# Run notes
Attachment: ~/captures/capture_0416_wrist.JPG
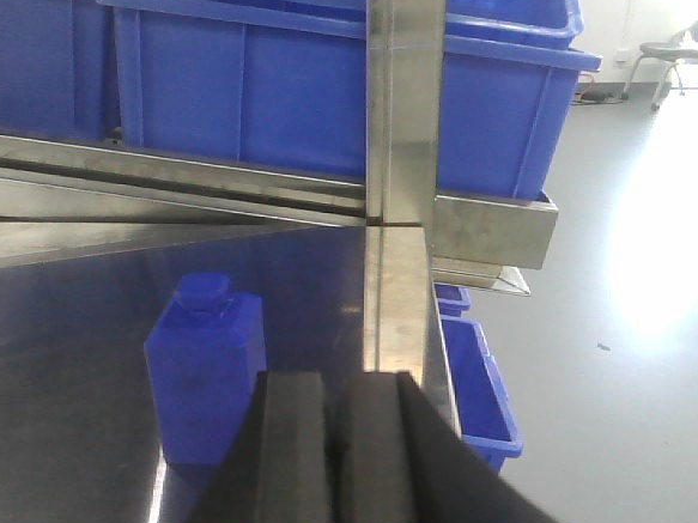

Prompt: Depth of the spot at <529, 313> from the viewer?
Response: 183.4 centimetres, roughly.

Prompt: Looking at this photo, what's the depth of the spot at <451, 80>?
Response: It's 53.3 centimetres away.

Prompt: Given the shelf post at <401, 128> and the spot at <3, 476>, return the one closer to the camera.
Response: Should be the spot at <3, 476>.

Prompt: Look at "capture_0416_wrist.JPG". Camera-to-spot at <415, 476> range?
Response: I'd estimate 8.5 centimetres.

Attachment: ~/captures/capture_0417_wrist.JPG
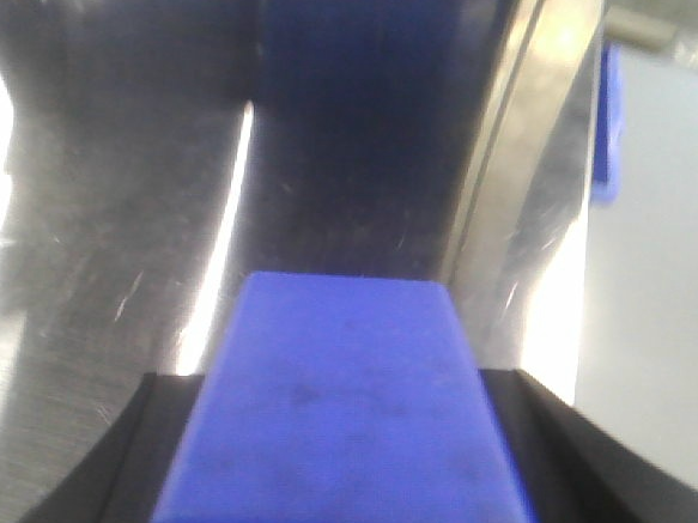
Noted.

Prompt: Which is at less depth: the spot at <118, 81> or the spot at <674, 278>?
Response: That would be the spot at <118, 81>.

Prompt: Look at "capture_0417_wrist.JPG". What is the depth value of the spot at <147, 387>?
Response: About 9.7 centimetres from the camera.

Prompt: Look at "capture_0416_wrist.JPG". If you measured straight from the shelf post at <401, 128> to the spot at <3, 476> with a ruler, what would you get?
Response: 35.6 centimetres

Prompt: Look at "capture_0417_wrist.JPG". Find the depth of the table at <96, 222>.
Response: That's 31.9 centimetres.

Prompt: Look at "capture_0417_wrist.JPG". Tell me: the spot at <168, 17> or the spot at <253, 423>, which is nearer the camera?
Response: The spot at <253, 423> is nearer the lens.

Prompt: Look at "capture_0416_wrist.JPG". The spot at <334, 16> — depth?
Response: The camera is 51.4 centimetres from the spot at <334, 16>.

